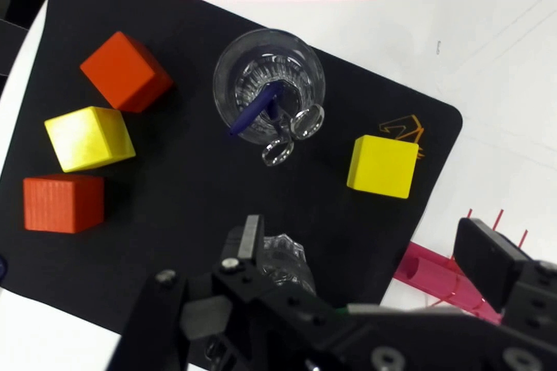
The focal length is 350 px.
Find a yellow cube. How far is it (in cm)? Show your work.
Pixel: (89, 135)
Endpoints: (80, 109), (99, 166)
Size in the image = √((99 - 80)² + (166 - 109)²) = 60 px
Actual size ≈ 5.4 cm
Distance = focal length · actual size / size in the image = 350 · 5.4 / 60 = 31.5 cm
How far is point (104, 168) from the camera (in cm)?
37.8
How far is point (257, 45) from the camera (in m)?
0.245
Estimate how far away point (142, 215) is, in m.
0.383
